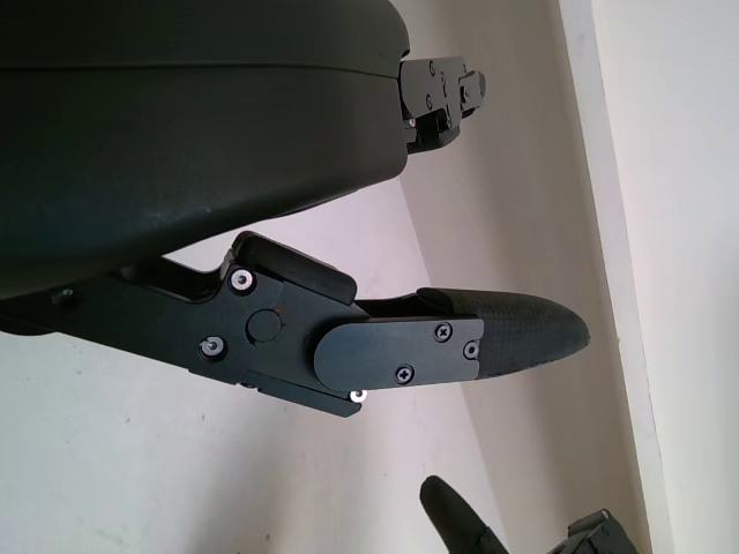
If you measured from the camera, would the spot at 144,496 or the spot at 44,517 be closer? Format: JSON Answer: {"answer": "spot at 44,517"}
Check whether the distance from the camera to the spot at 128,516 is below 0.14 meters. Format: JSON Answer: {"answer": false}
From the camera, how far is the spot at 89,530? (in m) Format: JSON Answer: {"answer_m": 0.162}
